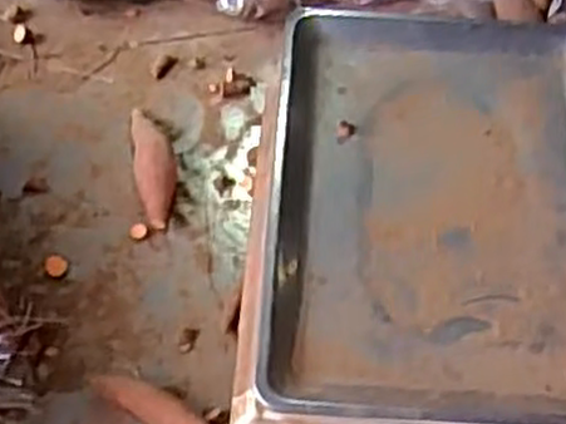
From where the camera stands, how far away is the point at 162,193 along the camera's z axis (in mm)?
733

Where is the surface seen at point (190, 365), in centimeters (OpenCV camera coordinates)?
(-6.6, 11.0, 67.4)

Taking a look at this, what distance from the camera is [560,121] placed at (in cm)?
67.6

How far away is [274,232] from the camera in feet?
2.031

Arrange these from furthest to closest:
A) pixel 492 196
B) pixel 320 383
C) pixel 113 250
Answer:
pixel 113 250 → pixel 492 196 → pixel 320 383

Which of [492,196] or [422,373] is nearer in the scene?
[422,373]

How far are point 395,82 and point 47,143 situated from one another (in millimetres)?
288

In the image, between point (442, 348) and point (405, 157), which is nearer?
point (442, 348)

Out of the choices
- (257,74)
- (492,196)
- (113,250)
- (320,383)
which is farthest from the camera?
(257,74)

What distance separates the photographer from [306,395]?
55.8 cm

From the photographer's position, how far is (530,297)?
0.602 metres

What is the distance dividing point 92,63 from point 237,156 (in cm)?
16.0

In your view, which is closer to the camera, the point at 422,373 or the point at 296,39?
the point at 422,373

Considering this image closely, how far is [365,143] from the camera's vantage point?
0.671 meters

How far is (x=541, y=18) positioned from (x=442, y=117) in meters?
0.150

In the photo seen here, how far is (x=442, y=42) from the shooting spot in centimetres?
71.7

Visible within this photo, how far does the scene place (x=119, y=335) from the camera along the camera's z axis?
0.688 m

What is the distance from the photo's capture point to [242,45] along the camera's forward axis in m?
0.847

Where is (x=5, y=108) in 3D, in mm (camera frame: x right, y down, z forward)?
(-229, -85, 798)

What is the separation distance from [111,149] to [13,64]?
0.420 feet

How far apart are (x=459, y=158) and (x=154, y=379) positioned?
0.875 ft

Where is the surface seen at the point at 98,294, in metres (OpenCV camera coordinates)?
(-0.136, 0.061, 0.707)

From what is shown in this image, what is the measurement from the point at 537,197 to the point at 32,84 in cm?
43.3
